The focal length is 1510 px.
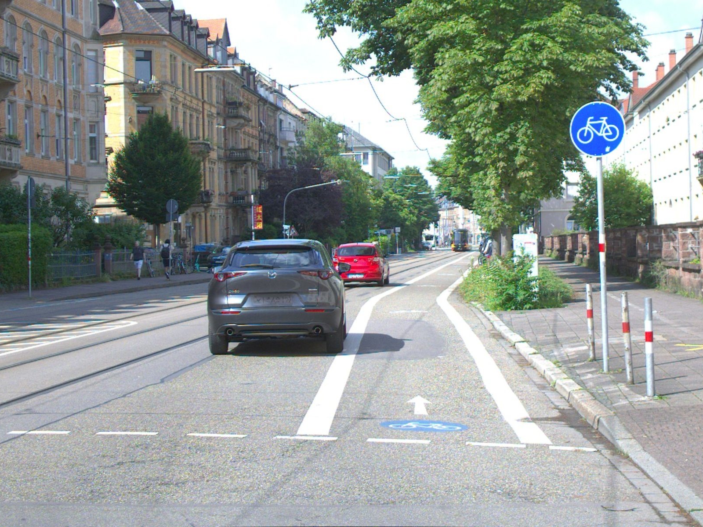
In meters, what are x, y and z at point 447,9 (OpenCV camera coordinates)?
(2.69, -7.11, 42.44)

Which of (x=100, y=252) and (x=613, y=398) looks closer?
(x=613, y=398)

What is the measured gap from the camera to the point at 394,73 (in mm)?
51731

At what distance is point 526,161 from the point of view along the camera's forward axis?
122ft

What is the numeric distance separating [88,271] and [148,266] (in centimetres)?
936

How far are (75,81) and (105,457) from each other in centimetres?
6840

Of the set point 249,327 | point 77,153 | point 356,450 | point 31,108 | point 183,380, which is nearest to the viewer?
point 356,450

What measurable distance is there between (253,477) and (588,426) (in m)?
4.14

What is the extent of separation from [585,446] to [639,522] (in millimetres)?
2883

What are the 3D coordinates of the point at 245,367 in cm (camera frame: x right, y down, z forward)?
(-125, 123, 1788)

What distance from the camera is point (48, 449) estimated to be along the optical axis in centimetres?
1084

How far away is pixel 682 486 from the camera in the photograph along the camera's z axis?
9.54m

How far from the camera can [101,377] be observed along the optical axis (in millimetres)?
16845

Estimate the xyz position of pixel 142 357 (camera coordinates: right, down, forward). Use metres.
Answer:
(-2.74, 1.23, 19.71)

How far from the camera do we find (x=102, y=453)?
1060cm

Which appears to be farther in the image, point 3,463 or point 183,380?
point 183,380

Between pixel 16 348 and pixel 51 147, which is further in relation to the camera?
pixel 51 147

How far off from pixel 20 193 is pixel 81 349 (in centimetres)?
3617

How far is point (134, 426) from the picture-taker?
12090 mm

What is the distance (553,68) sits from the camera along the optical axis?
36.1 metres

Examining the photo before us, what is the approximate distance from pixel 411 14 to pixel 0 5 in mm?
28200

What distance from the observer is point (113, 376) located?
666 inches

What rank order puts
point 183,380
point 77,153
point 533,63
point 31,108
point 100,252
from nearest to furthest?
1. point 183,380
2. point 533,63
3. point 100,252
4. point 31,108
5. point 77,153
